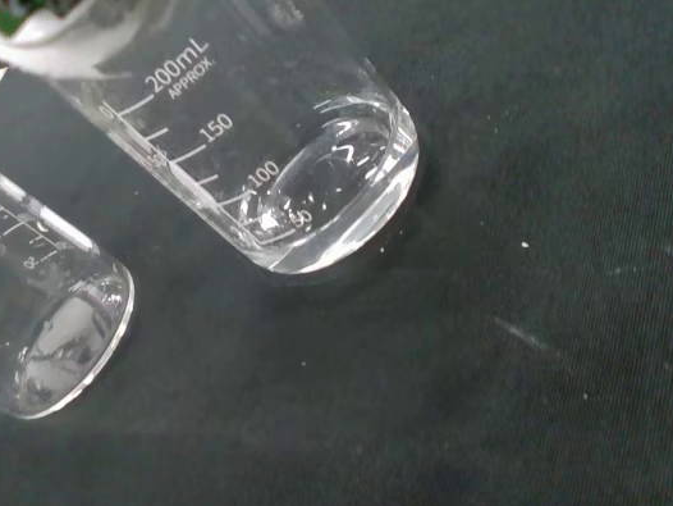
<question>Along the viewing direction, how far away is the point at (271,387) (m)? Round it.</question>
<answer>0.20 m</answer>
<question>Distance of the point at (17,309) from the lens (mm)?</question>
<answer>239 mm</answer>
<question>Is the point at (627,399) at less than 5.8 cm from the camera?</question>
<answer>no</answer>
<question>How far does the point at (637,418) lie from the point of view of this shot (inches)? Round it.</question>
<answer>5 in</answer>
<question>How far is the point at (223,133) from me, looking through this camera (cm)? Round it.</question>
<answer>18 cm</answer>
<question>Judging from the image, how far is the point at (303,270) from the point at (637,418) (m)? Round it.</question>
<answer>0.10 m</answer>
